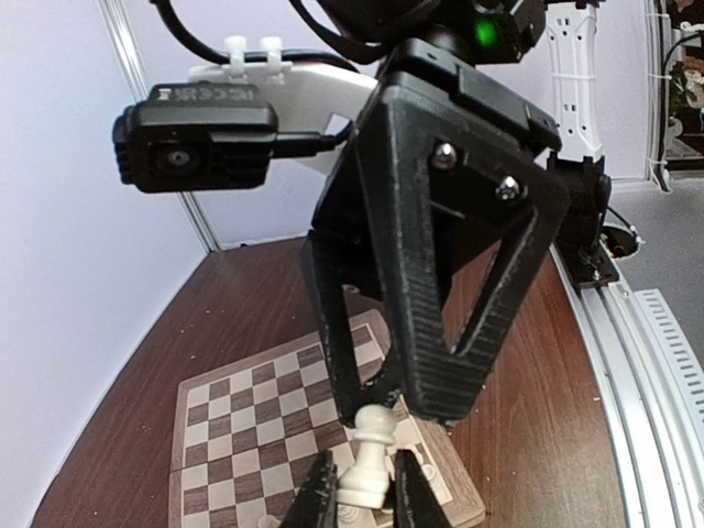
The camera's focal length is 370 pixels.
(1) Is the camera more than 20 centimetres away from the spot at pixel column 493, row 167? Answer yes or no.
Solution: no
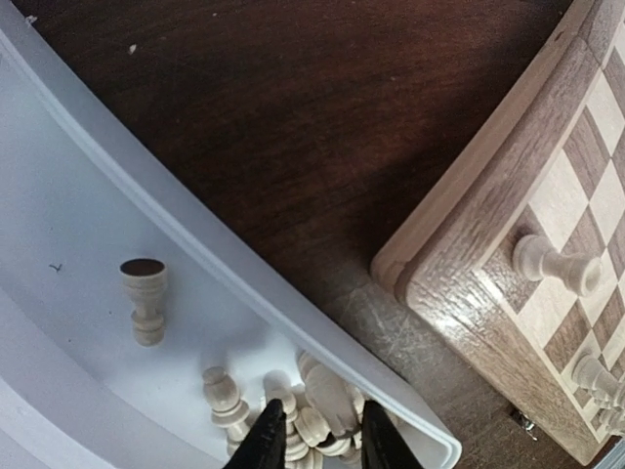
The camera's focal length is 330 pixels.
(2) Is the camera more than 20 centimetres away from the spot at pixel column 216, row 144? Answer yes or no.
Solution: no
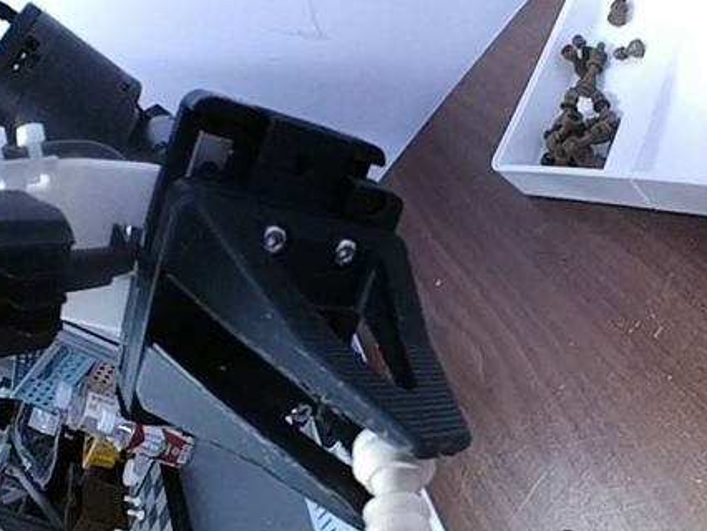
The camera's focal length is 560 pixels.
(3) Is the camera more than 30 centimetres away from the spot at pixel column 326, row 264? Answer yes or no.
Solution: no
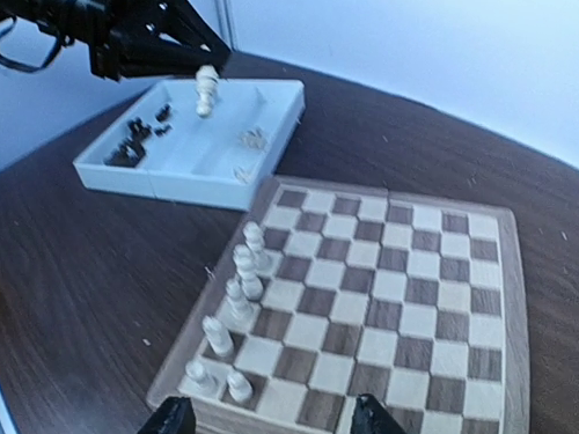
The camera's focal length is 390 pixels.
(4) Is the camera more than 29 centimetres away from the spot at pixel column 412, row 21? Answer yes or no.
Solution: yes
